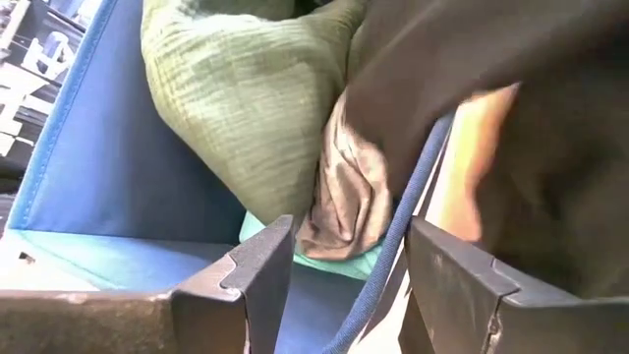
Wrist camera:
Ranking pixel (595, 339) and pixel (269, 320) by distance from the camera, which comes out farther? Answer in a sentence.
Pixel (269, 320) is more distant.

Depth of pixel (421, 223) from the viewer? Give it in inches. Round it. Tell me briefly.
4 inches.

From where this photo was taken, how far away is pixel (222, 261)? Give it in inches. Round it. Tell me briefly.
3 inches from the camera.

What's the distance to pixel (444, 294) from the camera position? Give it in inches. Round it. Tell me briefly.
3 inches or so.

